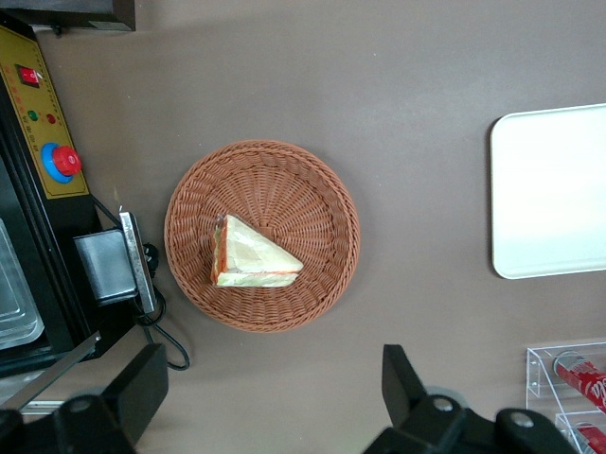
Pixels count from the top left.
Query: How far should the hand move laterally to line up with the sandwich (metres)? Tell me briefly.
Result: From here, 0.060 meters to the left.
Query: distance gripper fingertips→the basket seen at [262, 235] (metres)? Tell me briefly.
Result: Something like 0.403 meters.
Query: Compute the depth of the sandwich in camera coordinates. Give it in metres. Tell me briefly.
Result: 0.513 meters from the camera.
